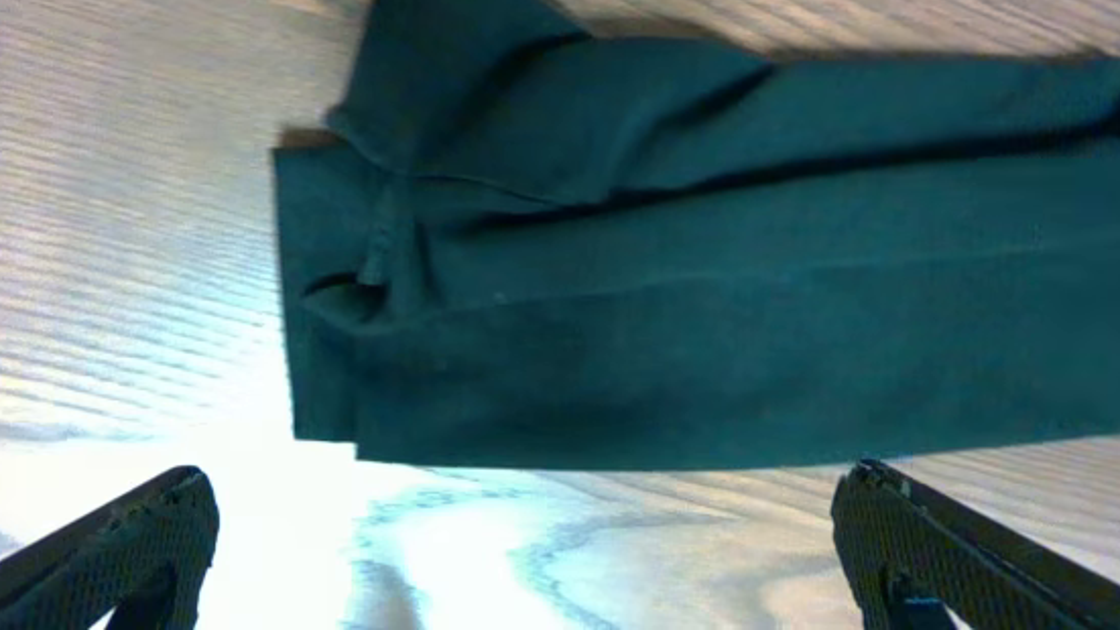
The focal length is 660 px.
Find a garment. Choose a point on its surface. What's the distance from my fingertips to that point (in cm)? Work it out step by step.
Where the fingertips would meet: at (520, 498), depth ≈ 9.5 cm
Garment: at (669, 255), depth ≈ 27.9 cm
Forward = object depth - fingertip depth = 27.9 - 9.5 = 18.4 cm
Right of the fingertips ≈ 6.1 cm
Down from the fingertips ≈ -3.8 cm
Distance = √(forward² + right² + down²) = √(18.4² + 6.1² + (-3.8)²) = 19.8 cm
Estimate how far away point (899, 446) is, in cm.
32.7
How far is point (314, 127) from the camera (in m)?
0.267
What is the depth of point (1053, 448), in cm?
35.7
